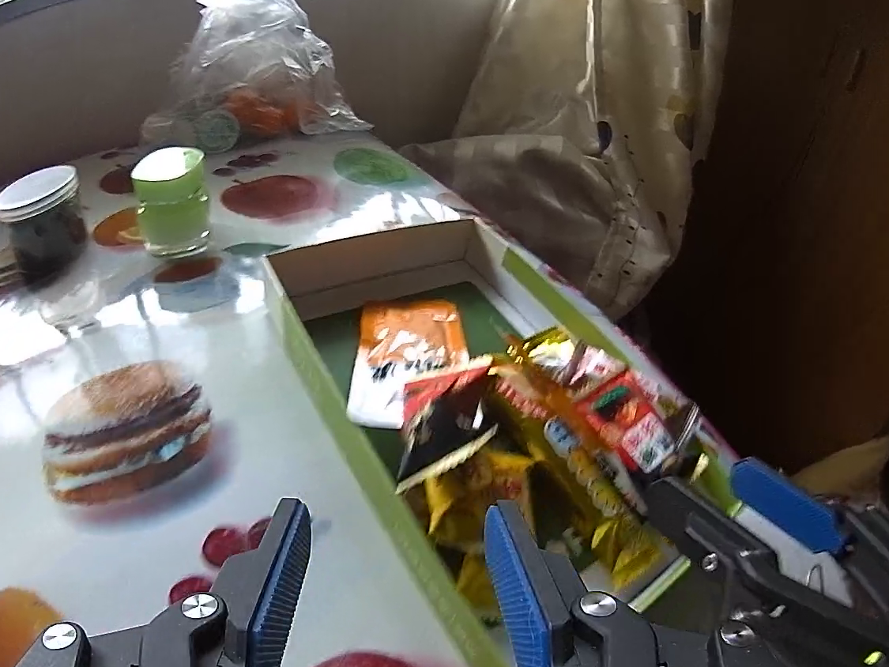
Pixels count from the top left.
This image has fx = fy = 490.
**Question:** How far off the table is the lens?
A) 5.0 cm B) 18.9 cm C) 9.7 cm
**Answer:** B

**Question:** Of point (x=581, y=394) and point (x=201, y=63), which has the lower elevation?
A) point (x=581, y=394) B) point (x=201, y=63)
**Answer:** A

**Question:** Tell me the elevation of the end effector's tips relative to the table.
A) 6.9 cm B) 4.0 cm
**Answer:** A

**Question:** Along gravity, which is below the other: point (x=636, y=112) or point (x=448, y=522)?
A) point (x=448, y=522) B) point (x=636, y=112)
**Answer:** A

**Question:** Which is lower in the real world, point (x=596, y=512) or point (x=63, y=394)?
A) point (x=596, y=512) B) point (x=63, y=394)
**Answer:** B

